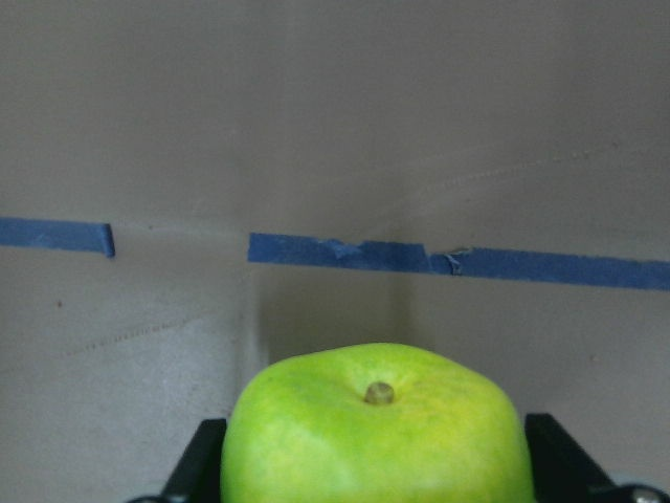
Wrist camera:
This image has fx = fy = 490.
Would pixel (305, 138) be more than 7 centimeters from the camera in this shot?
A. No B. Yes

B

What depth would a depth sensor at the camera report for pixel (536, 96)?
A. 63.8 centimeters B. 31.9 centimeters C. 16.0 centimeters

C

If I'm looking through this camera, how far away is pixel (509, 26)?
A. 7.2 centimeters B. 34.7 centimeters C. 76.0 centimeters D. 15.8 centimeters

D

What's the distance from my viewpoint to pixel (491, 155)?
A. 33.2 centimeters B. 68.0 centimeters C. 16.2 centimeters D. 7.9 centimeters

C

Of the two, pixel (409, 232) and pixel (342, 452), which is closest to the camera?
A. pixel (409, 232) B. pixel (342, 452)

B

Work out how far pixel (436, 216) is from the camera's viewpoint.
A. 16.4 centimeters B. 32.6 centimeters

A

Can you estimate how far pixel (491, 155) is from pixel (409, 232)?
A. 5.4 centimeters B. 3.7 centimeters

B

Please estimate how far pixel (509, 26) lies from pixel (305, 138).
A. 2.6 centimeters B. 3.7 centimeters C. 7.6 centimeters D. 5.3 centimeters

C

